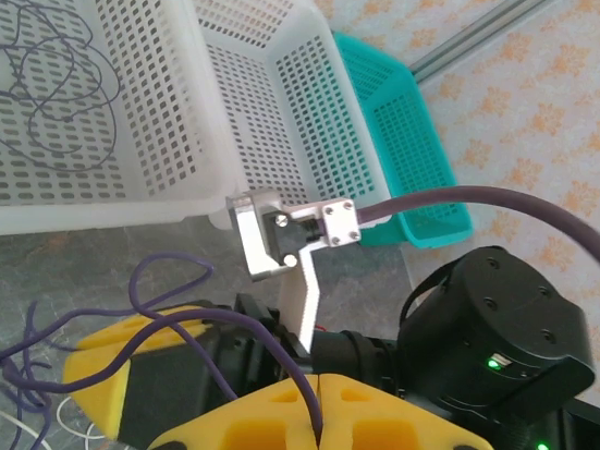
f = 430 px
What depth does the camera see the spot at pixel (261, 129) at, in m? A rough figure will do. 0.60 meters
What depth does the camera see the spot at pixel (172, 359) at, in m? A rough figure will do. 0.18 meters
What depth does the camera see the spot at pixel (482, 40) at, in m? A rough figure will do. 0.76 meters
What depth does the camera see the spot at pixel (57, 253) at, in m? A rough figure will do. 0.36 meters
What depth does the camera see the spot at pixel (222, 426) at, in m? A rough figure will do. 0.07 meters
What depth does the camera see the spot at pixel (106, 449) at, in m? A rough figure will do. 0.33 meters
